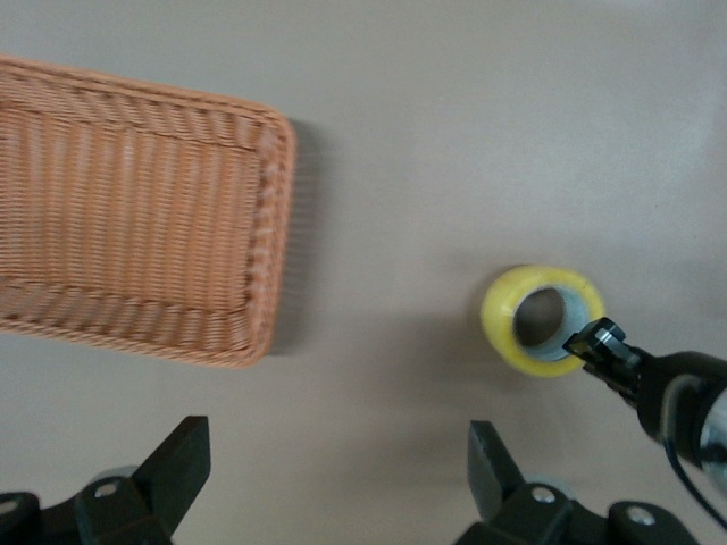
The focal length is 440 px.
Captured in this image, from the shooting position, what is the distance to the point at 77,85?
1.241 feet

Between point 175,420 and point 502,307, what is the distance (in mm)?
381

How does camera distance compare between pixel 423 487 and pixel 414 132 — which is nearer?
pixel 414 132

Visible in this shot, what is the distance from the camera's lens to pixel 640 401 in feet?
1.07

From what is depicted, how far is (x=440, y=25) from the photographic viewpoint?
0.43 meters

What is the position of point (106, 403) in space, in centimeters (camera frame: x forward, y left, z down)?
(48.9, 29.2, 14.2)

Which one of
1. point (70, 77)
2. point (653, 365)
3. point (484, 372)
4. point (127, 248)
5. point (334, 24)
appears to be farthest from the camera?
point (484, 372)

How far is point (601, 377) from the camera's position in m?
0.38

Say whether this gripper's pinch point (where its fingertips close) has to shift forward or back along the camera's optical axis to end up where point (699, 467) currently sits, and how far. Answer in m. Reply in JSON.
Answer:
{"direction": "forward", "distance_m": 0.120}

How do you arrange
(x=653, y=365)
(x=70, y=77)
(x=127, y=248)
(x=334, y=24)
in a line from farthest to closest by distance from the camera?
(x=127, y=248), (x=334, y=24), (x=70, y=77), (x=653, y=365)

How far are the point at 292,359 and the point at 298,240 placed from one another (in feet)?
0.43

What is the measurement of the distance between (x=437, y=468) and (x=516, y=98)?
1.370ft

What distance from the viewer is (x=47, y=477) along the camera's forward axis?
0.50 m

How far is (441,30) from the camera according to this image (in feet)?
1.42

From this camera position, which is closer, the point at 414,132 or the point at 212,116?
the point at 212,116

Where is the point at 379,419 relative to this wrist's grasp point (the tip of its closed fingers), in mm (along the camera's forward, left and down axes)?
(337, -25, 100)

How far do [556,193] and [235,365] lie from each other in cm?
37.2

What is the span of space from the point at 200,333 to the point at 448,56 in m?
0.37

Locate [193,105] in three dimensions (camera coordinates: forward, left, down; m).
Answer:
(0.382, 0.151, -0.150)

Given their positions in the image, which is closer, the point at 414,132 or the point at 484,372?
the point at 414,132

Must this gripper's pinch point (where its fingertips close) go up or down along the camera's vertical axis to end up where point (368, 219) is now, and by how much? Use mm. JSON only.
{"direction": "up", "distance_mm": 123}

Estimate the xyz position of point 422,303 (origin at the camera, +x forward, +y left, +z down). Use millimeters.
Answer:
(481, -60, 29)

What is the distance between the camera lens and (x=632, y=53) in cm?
44.1

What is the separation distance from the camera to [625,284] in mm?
485

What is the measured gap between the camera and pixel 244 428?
1.636 ft

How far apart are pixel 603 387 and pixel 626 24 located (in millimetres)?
386

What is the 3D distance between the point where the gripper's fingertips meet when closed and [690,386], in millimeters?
258
